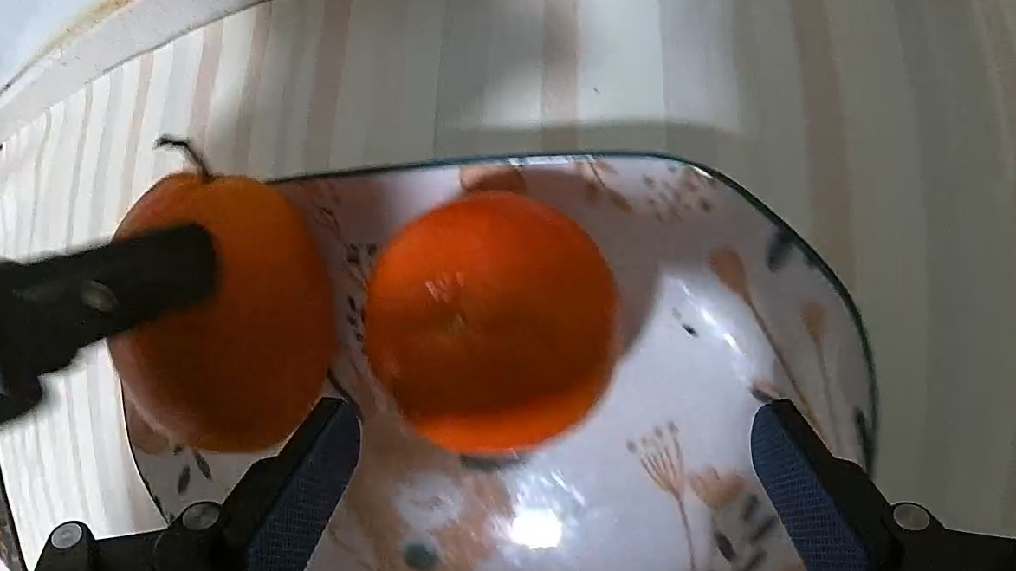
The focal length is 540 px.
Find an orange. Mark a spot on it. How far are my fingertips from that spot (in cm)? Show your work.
Where the fingertips would meet: at (557, 406), depth ≈ 12.9 cm
Orange: at (492, 300), depth ≈ 10.9 cm
Forward = object depth − fingertip depth = 10.9 − 12.9 = -2.0 cm
Right of the fingertips ≈ -1.3 cm
Down from the fingertips ≈ -2.8 cm
Total distance = √(forward² + right² + down²) = √((-2.0)² + (-1.3)² + (-2.8)²) = 3.7 cm
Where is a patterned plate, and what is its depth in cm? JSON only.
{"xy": [622, 558], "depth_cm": 14.5}
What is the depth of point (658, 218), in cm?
14.0
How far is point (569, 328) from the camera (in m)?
0.11
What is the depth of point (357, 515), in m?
0.17
